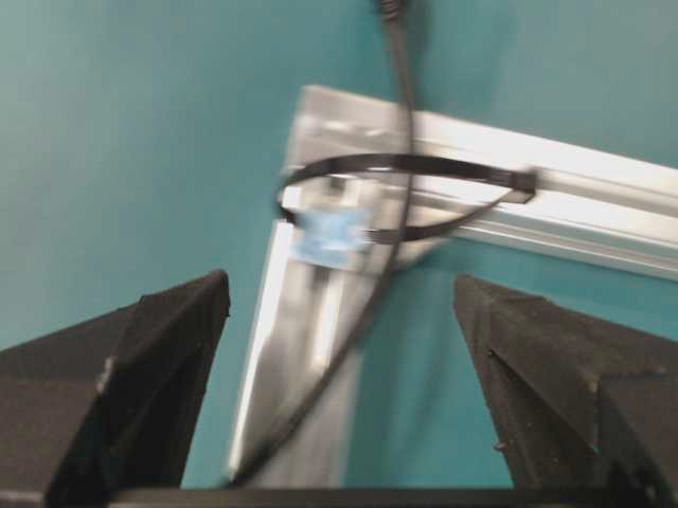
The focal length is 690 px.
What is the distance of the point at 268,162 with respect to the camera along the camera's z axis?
0.747 ft

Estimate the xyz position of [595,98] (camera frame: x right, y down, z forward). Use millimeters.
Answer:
(98, -62, 258)

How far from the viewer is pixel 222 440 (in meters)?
0.20

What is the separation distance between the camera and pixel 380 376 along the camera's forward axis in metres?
0.22

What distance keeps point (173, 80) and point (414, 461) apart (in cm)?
14.6

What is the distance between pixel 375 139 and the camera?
0.21 meters

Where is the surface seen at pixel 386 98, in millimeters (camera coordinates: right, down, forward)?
(18, -58, 241)

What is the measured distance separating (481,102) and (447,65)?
18mm

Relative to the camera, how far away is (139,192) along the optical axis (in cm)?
21.7

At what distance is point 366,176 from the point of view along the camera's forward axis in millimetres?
201

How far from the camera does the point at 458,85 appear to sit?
24.9 cm

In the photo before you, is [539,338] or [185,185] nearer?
[539,338]

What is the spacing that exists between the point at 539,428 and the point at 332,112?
12.0 cm

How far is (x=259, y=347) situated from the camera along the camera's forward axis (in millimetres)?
186

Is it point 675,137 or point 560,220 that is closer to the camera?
point 560,220

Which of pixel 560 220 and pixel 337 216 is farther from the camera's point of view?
pixel 560 220

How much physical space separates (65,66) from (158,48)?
31mm
